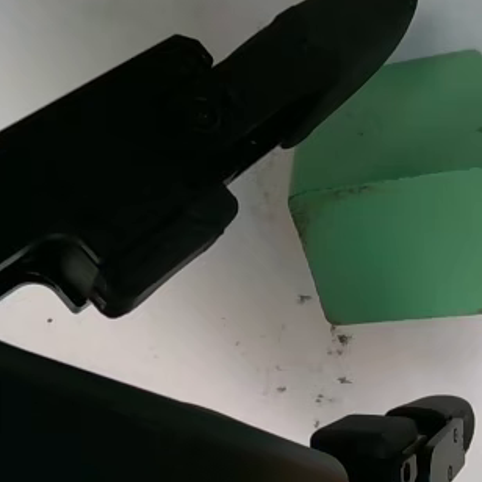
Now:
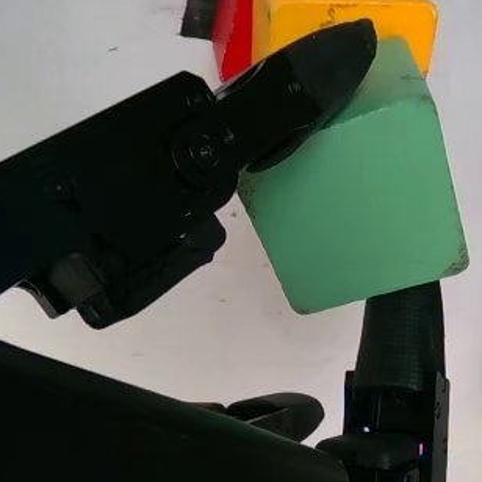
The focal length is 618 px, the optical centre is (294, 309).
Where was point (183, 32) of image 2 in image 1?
out of view
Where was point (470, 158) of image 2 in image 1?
out of view
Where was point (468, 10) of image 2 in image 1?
out of view
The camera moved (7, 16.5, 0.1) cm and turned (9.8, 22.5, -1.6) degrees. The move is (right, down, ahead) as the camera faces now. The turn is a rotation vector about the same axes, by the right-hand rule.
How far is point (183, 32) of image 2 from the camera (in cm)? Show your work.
Match in image 1: out of view, so can't triangulate
Depth ~ 25.1 cm
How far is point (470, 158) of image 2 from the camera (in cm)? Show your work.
Match in image 1: out of view, so can't triangulate
Depth ~ 30.7 cm
